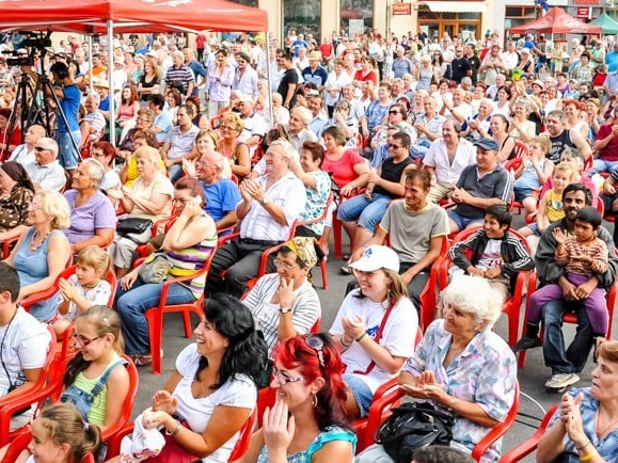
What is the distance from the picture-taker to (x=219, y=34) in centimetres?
2995

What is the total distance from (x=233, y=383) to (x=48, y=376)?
1.19 meters

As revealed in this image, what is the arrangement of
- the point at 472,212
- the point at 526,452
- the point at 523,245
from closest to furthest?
the point at 526,452, the point at 523,245, the point at 472,212

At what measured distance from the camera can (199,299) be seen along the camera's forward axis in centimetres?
562

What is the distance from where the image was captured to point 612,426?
3.08m

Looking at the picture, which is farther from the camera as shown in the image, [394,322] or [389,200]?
[389,200]

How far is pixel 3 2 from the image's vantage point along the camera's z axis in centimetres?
819

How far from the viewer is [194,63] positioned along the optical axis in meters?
18.4

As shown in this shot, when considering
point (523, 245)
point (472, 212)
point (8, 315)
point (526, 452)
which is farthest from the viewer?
point (472, 212)

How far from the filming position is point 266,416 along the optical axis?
293cm

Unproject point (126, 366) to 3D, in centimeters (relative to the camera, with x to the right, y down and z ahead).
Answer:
(-85, 63, 378)

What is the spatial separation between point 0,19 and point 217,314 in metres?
5.91

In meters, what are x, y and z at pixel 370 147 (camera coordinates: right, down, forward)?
(0.86, -1.16, 11.11)

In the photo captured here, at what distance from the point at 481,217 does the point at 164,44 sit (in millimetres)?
17793

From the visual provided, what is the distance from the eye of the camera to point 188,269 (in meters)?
5.56

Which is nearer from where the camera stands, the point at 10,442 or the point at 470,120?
the point at 10,442

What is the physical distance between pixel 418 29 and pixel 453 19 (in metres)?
1.70

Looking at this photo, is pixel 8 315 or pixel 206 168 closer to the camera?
pixel 8 315

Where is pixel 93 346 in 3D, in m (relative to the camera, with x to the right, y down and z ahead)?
(-0.97, 0.51, 3.64)

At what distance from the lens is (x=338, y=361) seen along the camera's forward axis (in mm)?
3146

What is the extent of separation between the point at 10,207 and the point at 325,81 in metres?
10.7

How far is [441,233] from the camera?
223 inches

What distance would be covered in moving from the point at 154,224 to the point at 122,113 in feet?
19.2
